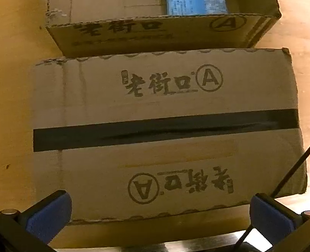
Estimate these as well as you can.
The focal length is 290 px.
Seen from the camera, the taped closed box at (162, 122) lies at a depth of 223 millimetres.
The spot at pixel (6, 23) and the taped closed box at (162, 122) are 259 millimetres apart.
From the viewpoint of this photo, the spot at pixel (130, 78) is 227 millimetres away.
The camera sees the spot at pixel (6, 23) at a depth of 319 millimetres.
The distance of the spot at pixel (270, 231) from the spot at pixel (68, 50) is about 264 millimetres.
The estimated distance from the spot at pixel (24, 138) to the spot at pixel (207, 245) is 238 millimetres.
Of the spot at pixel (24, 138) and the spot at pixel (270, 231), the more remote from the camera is the spot at pixel (24, 138).
